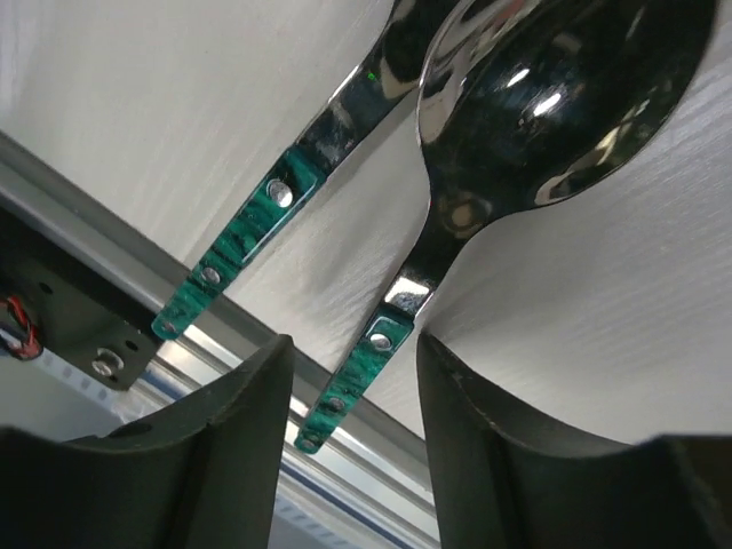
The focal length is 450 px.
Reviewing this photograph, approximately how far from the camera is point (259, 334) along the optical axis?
17.7 cm

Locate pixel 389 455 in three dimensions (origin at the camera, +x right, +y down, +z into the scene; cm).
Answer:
(1.1, 8.1, 20.3)

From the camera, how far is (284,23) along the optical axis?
0.09m

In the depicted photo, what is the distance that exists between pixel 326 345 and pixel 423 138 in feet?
0.31

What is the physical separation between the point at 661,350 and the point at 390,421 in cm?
10.6

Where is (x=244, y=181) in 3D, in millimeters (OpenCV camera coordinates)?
(-34, -27, 124)

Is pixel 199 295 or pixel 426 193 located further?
pixel 199 295

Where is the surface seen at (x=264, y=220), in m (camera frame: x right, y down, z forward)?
(-0.027, -0.016, 0.120)

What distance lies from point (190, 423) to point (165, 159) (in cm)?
8.3

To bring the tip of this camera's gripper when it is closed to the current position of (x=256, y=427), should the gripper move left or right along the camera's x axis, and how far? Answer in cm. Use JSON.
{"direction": "left", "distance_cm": 2.0}

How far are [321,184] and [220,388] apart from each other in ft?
0.17

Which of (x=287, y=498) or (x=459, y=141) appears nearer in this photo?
(x=459, y=141)

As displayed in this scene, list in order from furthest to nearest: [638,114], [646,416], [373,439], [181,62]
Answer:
1. [373,439]
2. [646,416]
3. [181,62]
4. [638,114]

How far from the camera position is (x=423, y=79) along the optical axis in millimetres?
84

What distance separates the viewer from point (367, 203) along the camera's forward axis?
0.383ft

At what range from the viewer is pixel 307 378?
7.26 inches

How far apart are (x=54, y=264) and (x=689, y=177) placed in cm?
20.2

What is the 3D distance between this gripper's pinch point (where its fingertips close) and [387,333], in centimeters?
2.0

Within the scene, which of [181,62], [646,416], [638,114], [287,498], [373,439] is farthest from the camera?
[287,498]

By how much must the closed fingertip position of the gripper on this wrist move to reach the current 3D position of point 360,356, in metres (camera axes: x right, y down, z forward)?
(0.002, 0.005, -0.005)

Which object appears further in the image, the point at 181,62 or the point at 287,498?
the point at 287,498

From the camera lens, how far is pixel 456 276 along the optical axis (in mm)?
124

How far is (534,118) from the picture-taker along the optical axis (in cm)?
7.9

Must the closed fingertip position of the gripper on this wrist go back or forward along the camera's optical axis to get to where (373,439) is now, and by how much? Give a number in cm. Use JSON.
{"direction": "forward", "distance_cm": 5.0}

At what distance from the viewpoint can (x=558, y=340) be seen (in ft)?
0.42

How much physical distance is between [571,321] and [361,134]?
0.08m

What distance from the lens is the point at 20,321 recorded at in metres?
0.20
